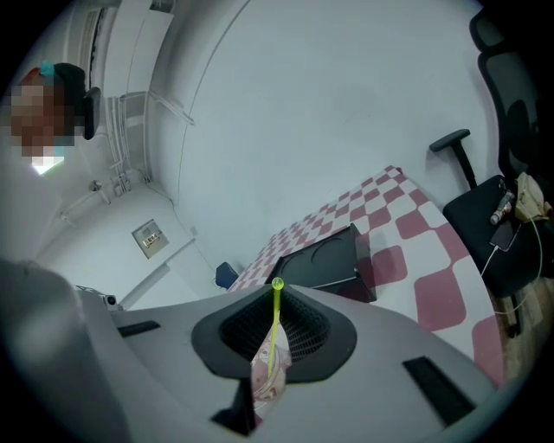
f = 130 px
How far do you reckon pixel (x=240, y=179) is from pixel (x=167, y=269)? I need it in millimetres.
Answer: 2058 mm
quick check: pixel (x=167, y=269) or pixel (x=240, y=179) closer to cam?
Answer: pixel (x=240, y=179)
At what distance from the camera does pixel (x=236, y=144) appear? I need it in millimetres.
Answer: 851 mm
Depth of pixel (x=310, y=148) from the viewer? I need it in millimetres.
Answer: 654 mm
distance from camera to pixel (x=331, y=254)? I need it in millimetres.
Answer: 249 mm
